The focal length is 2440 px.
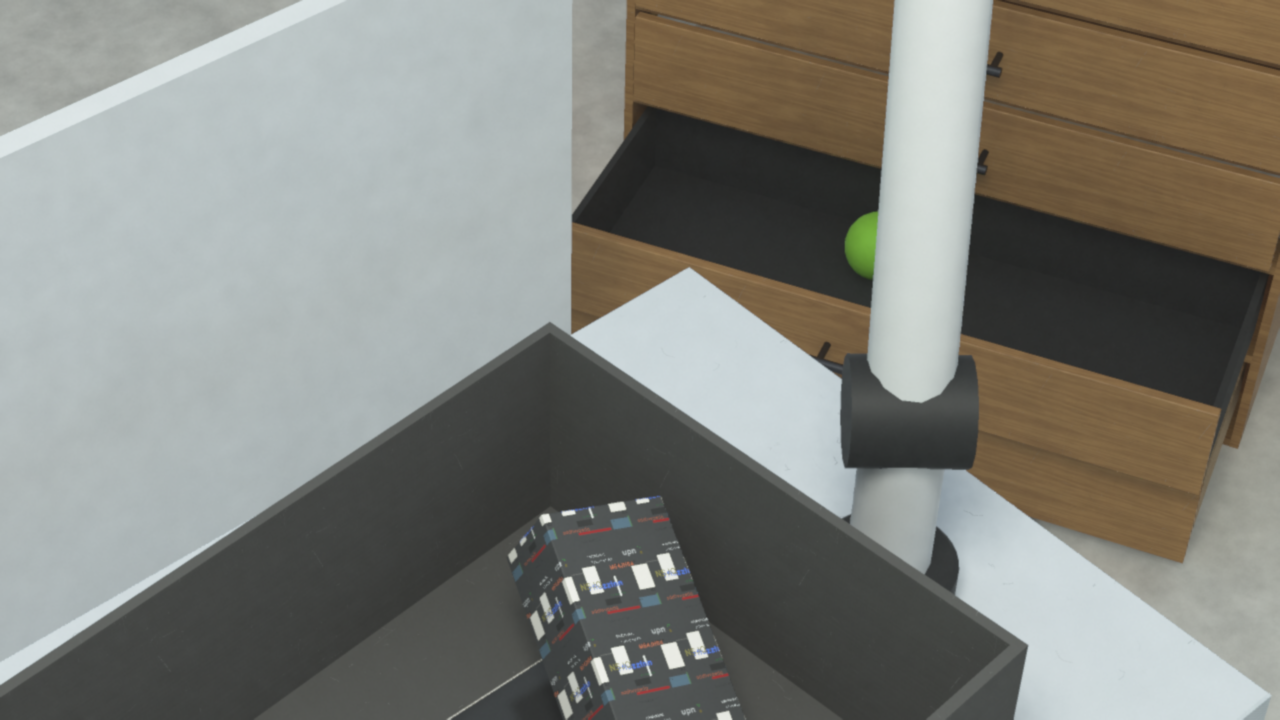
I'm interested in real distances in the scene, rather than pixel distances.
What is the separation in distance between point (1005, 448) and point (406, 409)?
80.0 cm

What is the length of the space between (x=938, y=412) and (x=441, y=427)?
0.32 m

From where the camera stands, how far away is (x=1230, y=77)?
2.43m

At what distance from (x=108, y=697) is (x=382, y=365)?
0.58 m

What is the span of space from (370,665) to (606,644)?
0.652 ft

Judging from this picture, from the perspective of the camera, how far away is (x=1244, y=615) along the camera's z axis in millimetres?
2564

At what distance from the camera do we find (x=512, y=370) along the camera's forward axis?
5.299ft

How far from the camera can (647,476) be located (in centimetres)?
162.8

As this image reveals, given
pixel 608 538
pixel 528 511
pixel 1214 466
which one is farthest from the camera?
pixel 1214 466

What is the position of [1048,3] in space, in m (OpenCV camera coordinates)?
(0.411, -0.359, 2.460)

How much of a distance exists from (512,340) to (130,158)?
0.50 meters

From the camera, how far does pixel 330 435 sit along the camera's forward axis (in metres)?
2.00

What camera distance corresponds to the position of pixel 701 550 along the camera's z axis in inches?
63.98

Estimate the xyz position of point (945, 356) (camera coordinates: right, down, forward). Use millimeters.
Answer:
(191, -2, 1529)

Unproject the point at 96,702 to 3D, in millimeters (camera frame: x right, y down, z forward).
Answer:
(-324, 204, 1459)

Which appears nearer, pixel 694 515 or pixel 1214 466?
pixel 694 515

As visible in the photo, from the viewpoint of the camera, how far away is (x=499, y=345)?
2.09 metres

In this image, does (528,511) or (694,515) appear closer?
(694,515)

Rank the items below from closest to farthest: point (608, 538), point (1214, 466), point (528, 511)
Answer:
point (608, 538), point (528, 511), point (1214, 466)

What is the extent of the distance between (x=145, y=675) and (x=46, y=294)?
34.1 cm

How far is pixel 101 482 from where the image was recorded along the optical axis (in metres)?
1.84

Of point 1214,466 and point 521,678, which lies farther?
point 1214,466

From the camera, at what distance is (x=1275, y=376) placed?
111.66 inches
